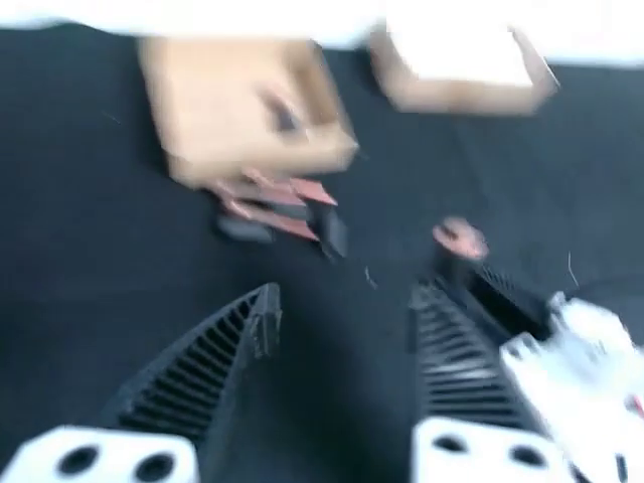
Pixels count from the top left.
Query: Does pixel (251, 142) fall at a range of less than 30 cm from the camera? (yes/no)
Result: no
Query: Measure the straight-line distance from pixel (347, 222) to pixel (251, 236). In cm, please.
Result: The actual distance between pixel (347, 222) and pixel (251, 236) is close to 8.6 cm.
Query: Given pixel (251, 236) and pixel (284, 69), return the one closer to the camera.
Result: Weighing pixel (251, 236) against pixel (284, 69) for camera distance, the nearer is pixel (251, 236).
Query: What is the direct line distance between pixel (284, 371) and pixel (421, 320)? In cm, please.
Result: Pixel (284, 371) and pixel (421, 320) are 24.6 cm apart.
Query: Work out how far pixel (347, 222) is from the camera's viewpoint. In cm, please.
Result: Looking through the camera, pixel (347, 222) is about 40.0 cm away.
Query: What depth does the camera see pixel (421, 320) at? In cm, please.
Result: The camera is separated from pixel (421, 320) by 10.8 cm.
